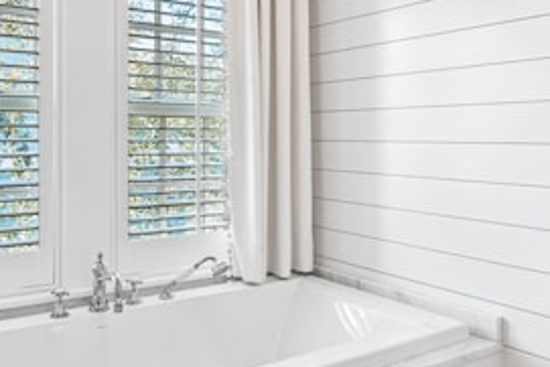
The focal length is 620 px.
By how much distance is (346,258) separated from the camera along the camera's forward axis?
8.73ft

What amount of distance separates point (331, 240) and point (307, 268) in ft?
0.54

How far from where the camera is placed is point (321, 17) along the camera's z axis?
8.91ft

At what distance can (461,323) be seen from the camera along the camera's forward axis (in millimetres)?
2038

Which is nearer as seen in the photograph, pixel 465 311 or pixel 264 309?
pixel 465 311

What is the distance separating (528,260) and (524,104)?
48 centimetres

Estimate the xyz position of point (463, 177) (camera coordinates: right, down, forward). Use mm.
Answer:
(647, -24, 2108)

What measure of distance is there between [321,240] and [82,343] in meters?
1.13

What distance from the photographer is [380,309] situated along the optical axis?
226 centimetres

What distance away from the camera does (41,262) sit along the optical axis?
2260 mm

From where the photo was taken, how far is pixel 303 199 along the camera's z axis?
2.70 m

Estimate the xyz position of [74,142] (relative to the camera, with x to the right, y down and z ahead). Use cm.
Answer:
(-73, -15, 226)

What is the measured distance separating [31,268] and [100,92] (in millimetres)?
684

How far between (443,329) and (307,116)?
1.11m

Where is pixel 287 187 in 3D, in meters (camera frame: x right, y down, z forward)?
(0.05, 0.01, 2.62)

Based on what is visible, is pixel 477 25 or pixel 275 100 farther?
pixel 275 100

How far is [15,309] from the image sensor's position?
84.8 inches

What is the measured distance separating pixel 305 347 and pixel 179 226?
705 millimetres

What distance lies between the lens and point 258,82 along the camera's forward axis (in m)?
2.51

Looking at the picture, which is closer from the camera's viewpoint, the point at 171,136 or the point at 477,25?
the point at 477,25

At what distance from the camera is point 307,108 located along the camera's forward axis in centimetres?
267
